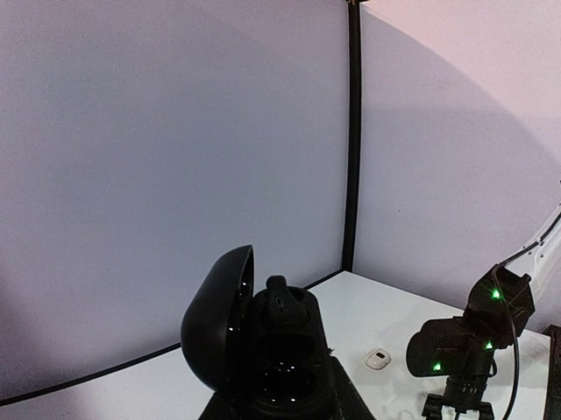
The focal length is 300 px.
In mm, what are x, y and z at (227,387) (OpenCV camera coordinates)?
(-12, 44, 66)

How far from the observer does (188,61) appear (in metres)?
0.539

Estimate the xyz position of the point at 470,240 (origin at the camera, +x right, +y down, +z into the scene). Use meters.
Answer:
(0.554, 0.082, 0.719)

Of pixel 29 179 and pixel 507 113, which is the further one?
pixel 507 113

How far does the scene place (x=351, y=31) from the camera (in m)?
0.854

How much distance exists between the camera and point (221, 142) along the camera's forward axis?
63.4 centimetres

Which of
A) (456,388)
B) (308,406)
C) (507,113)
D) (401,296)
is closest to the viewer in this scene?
(308,406)

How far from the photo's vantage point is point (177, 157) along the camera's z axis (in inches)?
22.55

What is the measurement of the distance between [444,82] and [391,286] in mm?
667

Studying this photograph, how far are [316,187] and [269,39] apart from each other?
43.9cm

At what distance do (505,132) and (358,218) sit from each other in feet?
1.834

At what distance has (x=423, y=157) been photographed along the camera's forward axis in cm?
79.3

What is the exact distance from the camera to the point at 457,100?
678 millimetres

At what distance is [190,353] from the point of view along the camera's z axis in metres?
0.073

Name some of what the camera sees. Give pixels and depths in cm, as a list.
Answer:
- case (263,359): 7.6 cm
- lid (217,328): 7.5 cm

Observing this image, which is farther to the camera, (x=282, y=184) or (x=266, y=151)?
(x=282, y=184)

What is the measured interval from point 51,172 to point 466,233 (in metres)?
0.982

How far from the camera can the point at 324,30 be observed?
2.558ft
